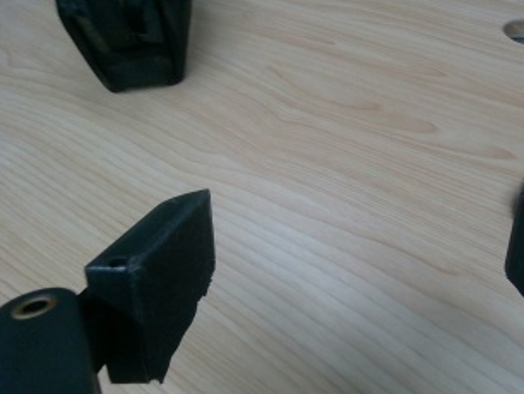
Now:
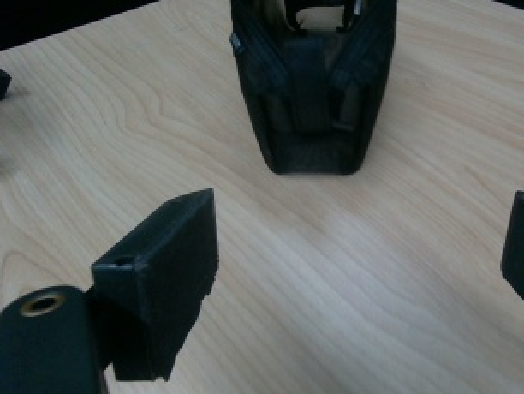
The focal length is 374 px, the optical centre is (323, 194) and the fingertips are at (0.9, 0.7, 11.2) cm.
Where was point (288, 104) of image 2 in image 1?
[95, 23]
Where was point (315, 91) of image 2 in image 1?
[109, 6]
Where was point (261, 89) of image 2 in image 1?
[70, 12]
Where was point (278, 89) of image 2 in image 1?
[85, 11]
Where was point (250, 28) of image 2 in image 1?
out of view
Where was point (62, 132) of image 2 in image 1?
out of view
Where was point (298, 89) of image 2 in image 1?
[95, 6]
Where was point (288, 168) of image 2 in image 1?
[121, 85]
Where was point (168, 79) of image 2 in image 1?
[16, 38]
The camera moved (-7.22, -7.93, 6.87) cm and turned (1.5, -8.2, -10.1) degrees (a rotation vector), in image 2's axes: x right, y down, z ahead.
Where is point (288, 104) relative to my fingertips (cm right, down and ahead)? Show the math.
Match in image 1: (95, 23)
Lens distortion: small
With the camera's turn undone = (95, 23) rotated by (-1.5, 8.2, 10.1) degrees = (194, 16)
Parallax in x = 194 - 288 = -94 px
Pixels from centre = 194 - 323 = -129 px
Depth = (focal length * move right - pixels from centre * move ahead) / parallax = (374 * (-7.22) - (-129) * 6.87) / (-94) = (-2700.28 - (-886.23)) / (-94) = -1814.05 / (-94) = 19.3 cm
Right of the camera = (x - centre x) * depth / focal length = (288 - 323) * 19.3 / 374 = -1.8 cm
Down from the camera = (y - centre y) * depth / focal length = (104 - 194) * 19.3 / 374 = -4.6 cm
Offset = (right, down, depth) - fingertips = (-1.8, -4.6, 19.3) - (0.9, 0.7, 11.2) = (-2.7, -5.3, 8.1) cm
Between the fingers? no
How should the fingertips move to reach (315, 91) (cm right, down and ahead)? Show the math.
Match in image 1: (109, 6)
Lens distortion: small
With the camera's turn undone = (109, 6) rotated by (-1.5, 8.2, 10.1) degrees = (209, 2)
Parallax in x = 209 - 315 = -106 px
Pixels from centre = 209 - 323 = -114 px
Depth = (focal length * move right - pixels from centre * move ahead) / parallax = (374 * (-7.22) - (-114) * 6.87) / (-106) = (-2700.28 - (-783.18)) / (-106) = -1917.1 / (-106) = 18.1 cm
Right of the camera = (x - centre x) * depth / focal length = (315 - 323) * 18.1 / 374 = -0.4 cm
Down from the camera = (y - centre y) * depth / focal length = (91 - 194) * 18.1 / 374 = -5.0 cm
Offset = (right, down, depth) - fingertips = (-0.4, -5.0, 18.1) - (0.9, 0.7, 11.2) = (-1.3, -5.7, 6.9) cm
Between the fingers? no
